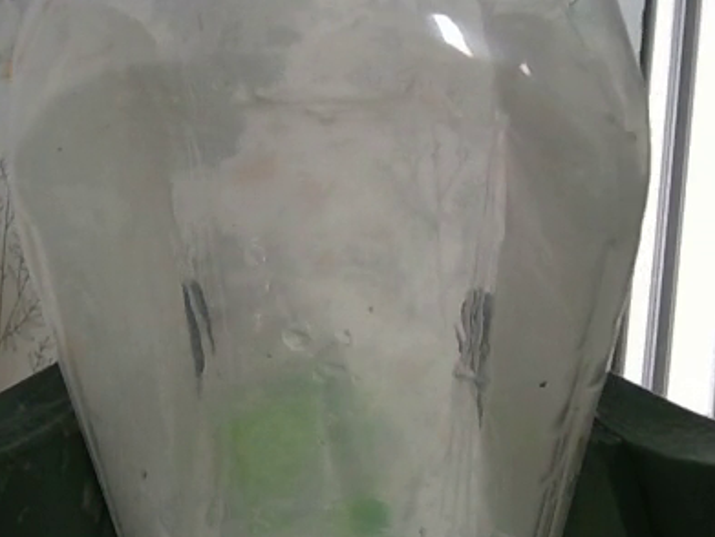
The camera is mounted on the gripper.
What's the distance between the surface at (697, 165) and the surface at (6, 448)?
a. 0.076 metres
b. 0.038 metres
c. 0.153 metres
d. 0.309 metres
d. 0.309 metres
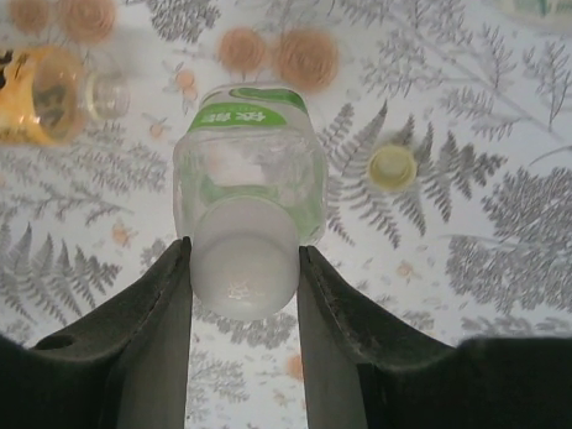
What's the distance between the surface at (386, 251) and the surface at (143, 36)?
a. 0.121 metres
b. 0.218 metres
b. 0.218 metres
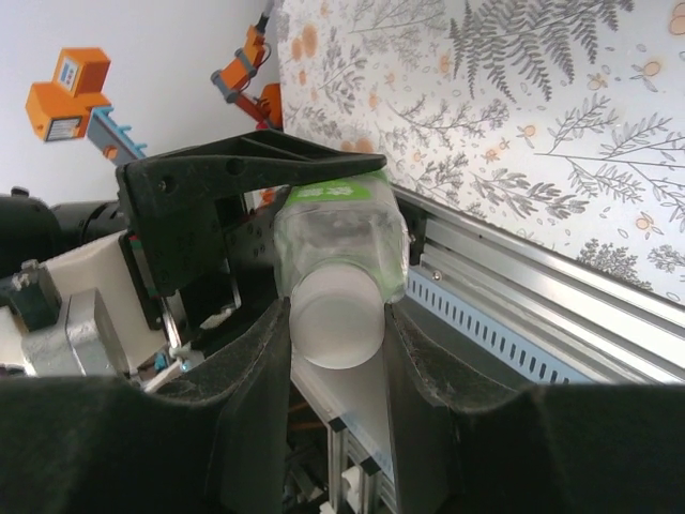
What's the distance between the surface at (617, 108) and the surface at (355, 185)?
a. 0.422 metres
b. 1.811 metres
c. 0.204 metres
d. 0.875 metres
c. 0.204 metres
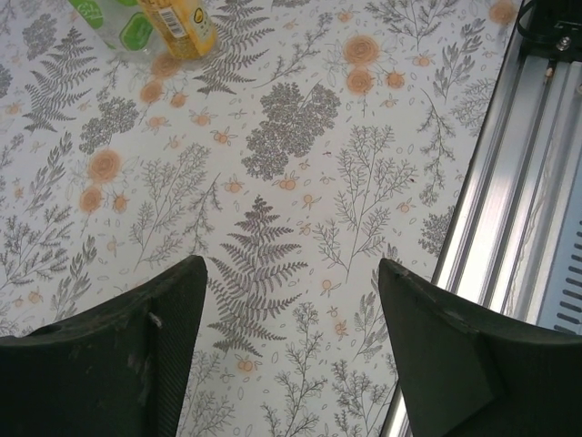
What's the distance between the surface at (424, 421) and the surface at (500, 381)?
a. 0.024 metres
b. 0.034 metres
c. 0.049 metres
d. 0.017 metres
c. 0.049 metres
